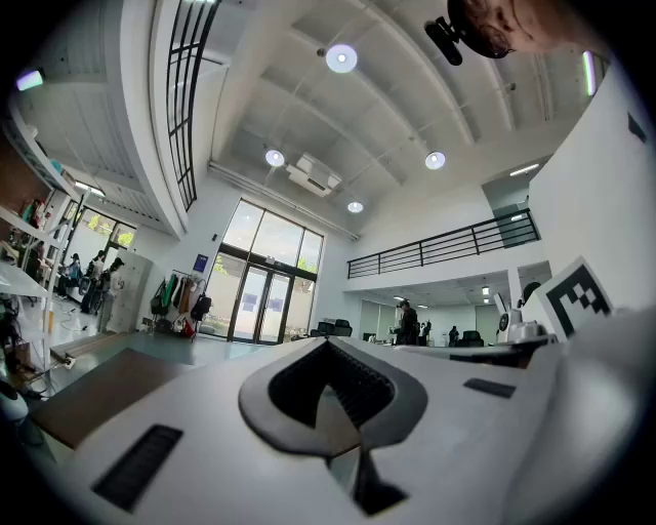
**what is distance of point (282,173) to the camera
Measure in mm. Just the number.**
5133

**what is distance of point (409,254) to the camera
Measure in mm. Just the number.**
4532

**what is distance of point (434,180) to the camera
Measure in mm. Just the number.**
4354

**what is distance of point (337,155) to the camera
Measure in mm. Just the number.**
4591

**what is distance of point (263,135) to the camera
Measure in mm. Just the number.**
3797

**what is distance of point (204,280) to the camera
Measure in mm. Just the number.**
3378

